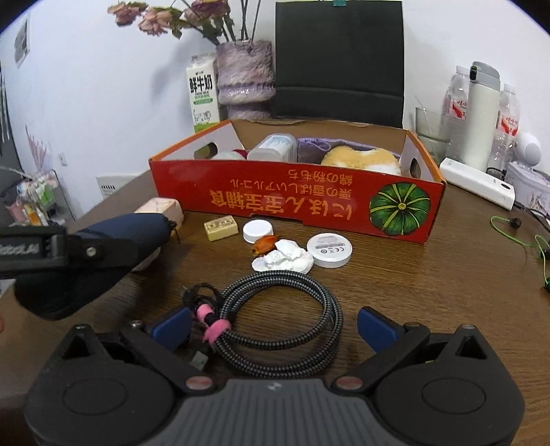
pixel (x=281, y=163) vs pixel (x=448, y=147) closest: pixel (x=281, y=163)
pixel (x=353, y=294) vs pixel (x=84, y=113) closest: pixel (x=353, y=294)
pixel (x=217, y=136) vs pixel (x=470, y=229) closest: pixel (x=470, y=229)
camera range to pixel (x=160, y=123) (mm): 714
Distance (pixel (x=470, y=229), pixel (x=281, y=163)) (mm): 244
